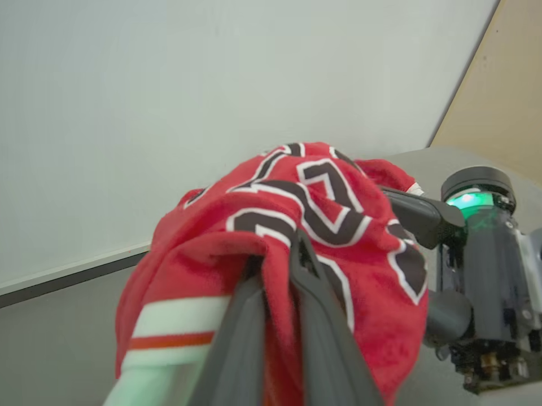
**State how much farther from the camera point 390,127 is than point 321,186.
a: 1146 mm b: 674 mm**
a

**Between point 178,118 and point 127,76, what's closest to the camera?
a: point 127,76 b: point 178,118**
a

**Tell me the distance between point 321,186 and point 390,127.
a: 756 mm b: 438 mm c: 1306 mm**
c

